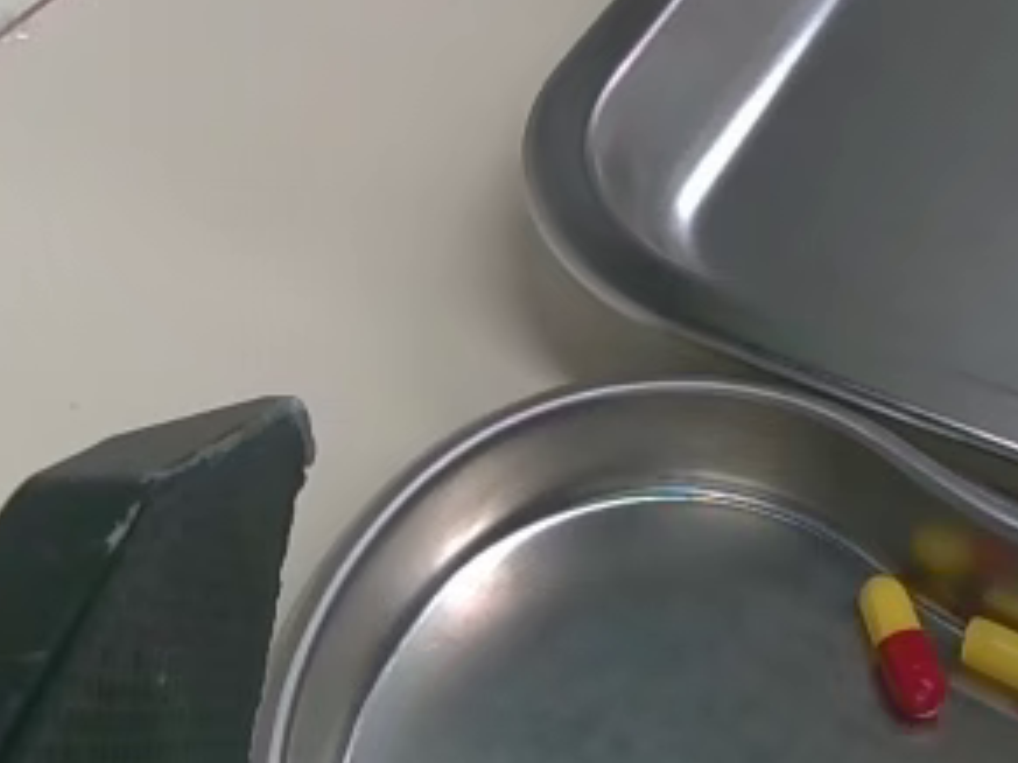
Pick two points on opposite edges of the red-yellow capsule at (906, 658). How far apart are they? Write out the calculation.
Physical size ≈ 2.0 cm
Edges: (880, 580), (927, 719)
Apparent size = sqrt((927 - 880)^2 + (719 - 580)^2) = 147 px
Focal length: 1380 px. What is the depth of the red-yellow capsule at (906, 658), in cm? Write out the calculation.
Distance from the camera = focal length * physical size / apparent size = 1380 * 2.0 / 147 = 18.8 cm
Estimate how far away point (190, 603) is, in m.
0.078
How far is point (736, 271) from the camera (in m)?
0.240
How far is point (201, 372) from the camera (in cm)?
22.4
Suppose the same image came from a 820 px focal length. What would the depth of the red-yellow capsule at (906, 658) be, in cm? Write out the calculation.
Distance from the camera = focal length * physical size / apparent size = 820 * 2.0 / 147 = 11.2 cm
